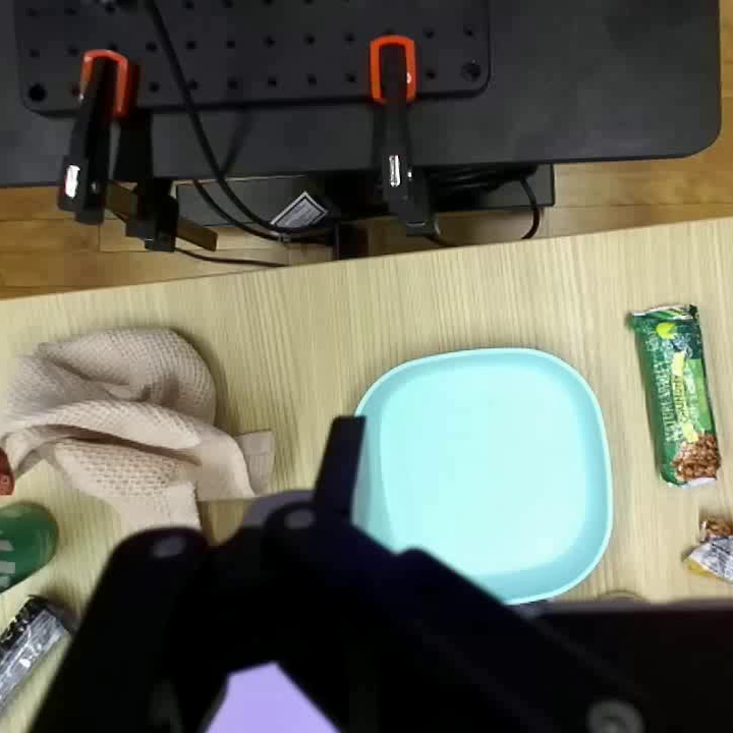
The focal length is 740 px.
Prompt: If the green granola bar slid steadily leftward across the picture while the clamp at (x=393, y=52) stayed put, would their side-to-side gap shrink at first? Answer in JSON.
Response: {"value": "yes"}

Prompt: If a tracker's offset is estimated x minus true x (rightward positive), and it put the estimate on the green granola bar when the truth was the clamp, is the offset positive or negative? Answer in JSON.
Response: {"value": "positive"}

Prompt: In a 1x2 grid whose cells are indexed by decreasing x, which cell contains the turquoise plate at (x=484, y=490), column 0 or column 1? Answer in JSON.
Response: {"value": "column 0"}

Prompt: If you faced the camera, which of your ears, right or left, would be farther from the turquoise plate at (x=484, y=490)? Answer in JSON.
Response: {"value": "right"}

